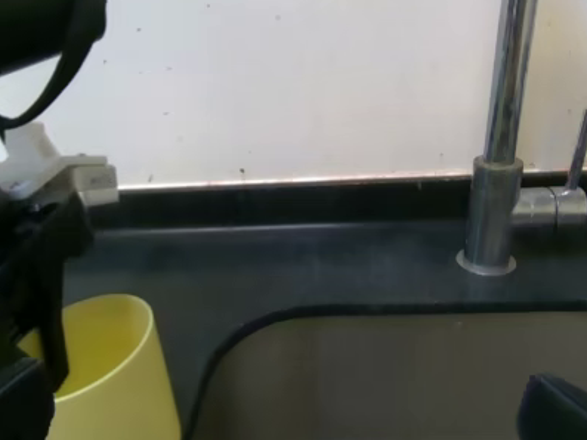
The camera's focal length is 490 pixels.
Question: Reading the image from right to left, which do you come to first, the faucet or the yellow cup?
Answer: The faucet

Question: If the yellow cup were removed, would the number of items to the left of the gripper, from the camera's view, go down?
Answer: Yes

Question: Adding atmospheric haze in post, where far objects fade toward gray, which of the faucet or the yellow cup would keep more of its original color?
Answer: The yellow cup

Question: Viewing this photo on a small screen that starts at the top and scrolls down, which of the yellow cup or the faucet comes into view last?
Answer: The yellow cup

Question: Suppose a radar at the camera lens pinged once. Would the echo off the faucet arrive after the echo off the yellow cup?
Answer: Yes

